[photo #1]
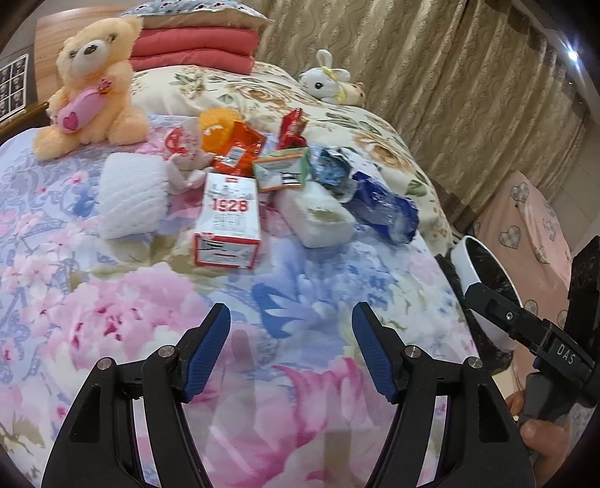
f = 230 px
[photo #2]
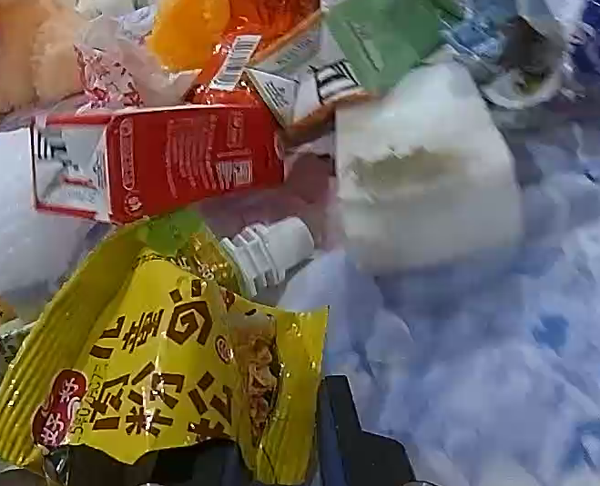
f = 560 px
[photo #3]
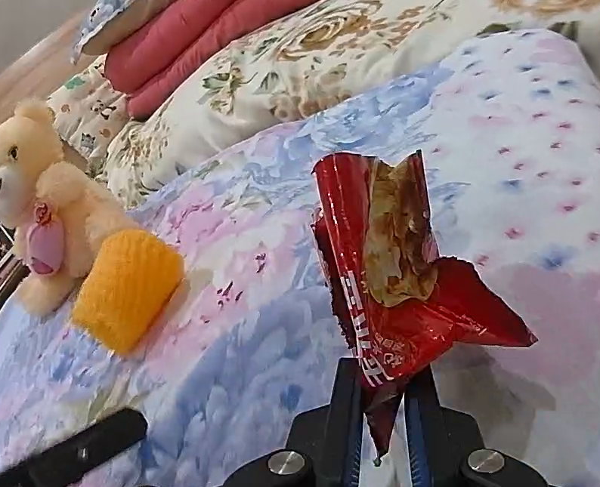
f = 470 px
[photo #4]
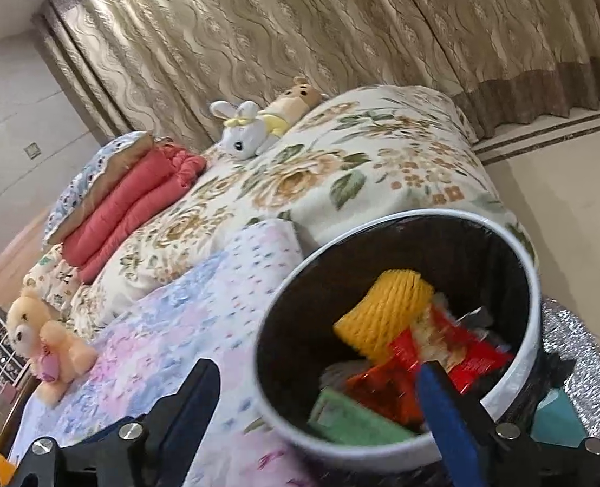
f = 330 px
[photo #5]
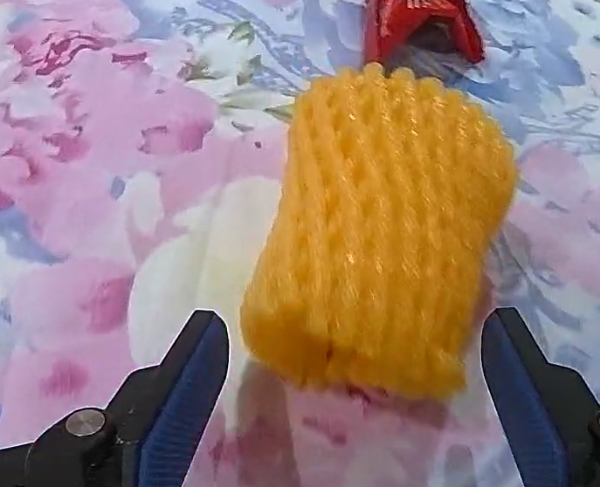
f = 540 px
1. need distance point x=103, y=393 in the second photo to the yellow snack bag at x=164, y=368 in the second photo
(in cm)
1.5 centimetres or so.
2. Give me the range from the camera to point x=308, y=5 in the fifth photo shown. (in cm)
It's 23.3 centimetres away.
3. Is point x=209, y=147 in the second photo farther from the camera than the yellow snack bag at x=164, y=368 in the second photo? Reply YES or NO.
YES
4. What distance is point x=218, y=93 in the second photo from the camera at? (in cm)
About 22.9 centimetres.
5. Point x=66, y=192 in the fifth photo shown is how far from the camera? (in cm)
Maybe 16.4 centimetres.
